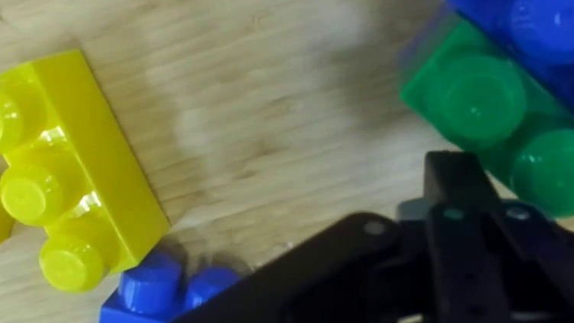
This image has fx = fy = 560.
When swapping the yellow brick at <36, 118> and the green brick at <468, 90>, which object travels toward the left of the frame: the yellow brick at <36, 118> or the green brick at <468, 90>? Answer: the green brick
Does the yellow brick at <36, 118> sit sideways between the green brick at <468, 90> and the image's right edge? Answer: no
